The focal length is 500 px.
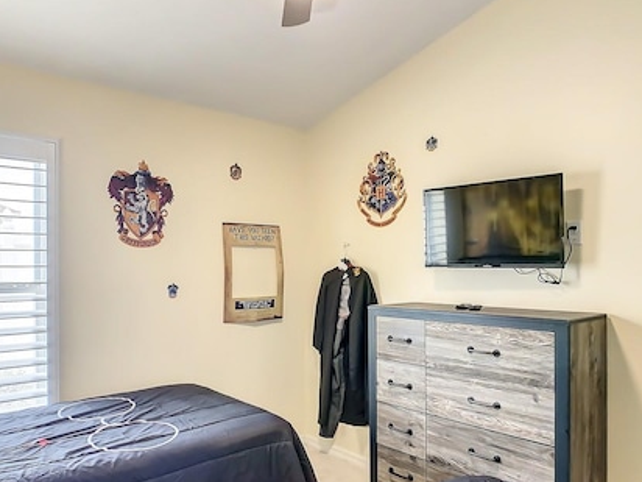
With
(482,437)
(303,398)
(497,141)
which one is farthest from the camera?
(303,398)

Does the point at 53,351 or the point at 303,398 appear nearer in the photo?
the point at 53,351

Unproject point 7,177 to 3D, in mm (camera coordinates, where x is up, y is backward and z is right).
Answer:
(333, -2542, -1654)

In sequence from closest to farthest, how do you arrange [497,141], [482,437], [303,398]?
1. [482,437]
2. [497,141]
3. [303,398]

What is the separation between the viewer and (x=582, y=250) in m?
2.55

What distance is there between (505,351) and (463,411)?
39 centimetres

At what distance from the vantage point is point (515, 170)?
9.19ft

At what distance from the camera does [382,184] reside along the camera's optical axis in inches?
135

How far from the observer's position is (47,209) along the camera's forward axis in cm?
266

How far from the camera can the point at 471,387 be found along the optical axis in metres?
2.45

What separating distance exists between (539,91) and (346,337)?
6.01ft

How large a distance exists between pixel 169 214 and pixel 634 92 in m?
2.55

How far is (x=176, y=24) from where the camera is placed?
253cm

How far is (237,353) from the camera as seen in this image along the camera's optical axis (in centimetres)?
348

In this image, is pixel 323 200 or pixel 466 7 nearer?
pixel 466 7

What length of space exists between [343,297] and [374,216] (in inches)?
23.5

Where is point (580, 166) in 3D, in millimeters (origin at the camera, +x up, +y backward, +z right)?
(352, -2573, 1256)

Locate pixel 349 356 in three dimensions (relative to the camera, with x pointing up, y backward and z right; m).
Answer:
(-0.79, -3.32, 0.19)

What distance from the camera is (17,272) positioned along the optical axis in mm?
2531

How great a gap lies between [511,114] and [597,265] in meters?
0.92

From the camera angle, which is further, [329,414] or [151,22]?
[329,414]

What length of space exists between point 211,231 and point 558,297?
2.13 meters

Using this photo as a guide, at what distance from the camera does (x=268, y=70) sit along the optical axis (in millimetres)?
3114
